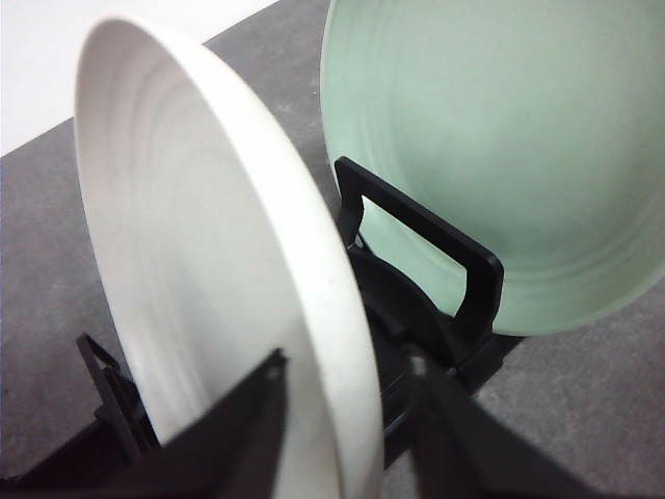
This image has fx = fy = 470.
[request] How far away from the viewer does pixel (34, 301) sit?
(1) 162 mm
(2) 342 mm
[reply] 2
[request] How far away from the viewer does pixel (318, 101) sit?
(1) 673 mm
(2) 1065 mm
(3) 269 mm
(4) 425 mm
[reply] 4
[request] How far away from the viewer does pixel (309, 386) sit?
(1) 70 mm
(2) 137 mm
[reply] 2
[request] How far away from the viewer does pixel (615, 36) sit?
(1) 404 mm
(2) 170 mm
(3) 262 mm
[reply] 2
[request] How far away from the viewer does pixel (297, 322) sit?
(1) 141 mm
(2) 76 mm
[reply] 1
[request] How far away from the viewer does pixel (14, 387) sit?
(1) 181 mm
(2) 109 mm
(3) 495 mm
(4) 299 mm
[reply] 4
